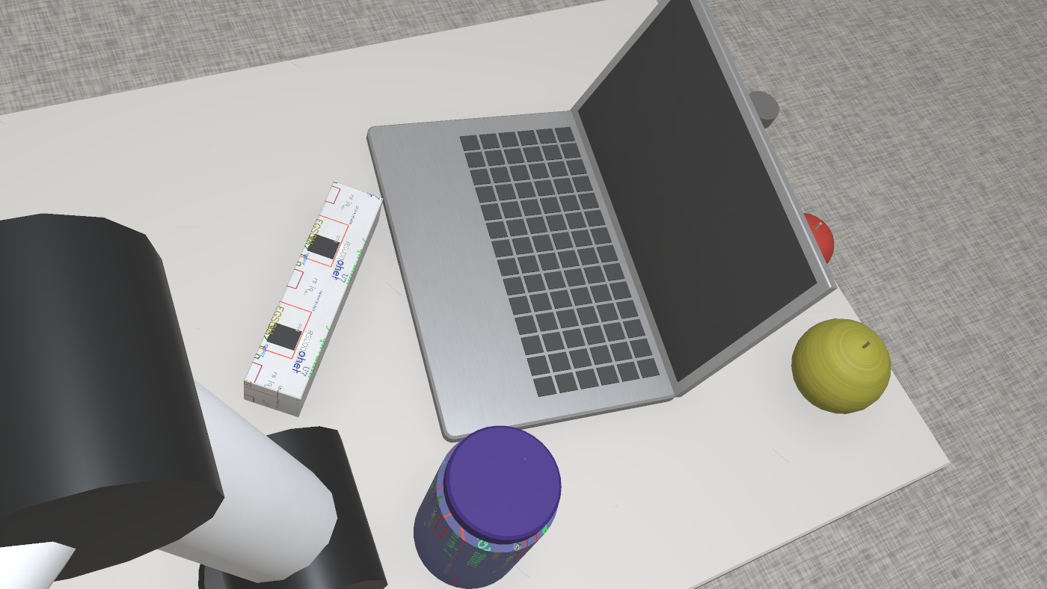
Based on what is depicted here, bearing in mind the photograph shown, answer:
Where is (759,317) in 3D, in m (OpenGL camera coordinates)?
(0.181, -0.017, -0.765)

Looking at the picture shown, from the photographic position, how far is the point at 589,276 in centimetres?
88.0

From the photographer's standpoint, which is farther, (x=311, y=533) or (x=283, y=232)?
(x=283, y=232)

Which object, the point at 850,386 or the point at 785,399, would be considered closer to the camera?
the point at 850,386

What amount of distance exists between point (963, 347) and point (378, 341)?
1713 millimetres

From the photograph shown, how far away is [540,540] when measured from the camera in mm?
769

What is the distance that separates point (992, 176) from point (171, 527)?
2468 millimetres

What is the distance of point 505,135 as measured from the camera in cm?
93.3

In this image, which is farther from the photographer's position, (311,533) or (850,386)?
(850,386)

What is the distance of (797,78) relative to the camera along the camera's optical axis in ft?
7.976

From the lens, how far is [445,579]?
0.724m

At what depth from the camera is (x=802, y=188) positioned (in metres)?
2.263

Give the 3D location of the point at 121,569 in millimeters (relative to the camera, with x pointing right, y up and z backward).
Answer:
(-278, -190, -689)

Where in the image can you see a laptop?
(597, 238)

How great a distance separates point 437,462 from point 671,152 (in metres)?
0.325

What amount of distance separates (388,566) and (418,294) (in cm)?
22.3

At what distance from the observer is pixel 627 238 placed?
2.939 ft

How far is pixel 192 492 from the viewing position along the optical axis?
0.321 metres
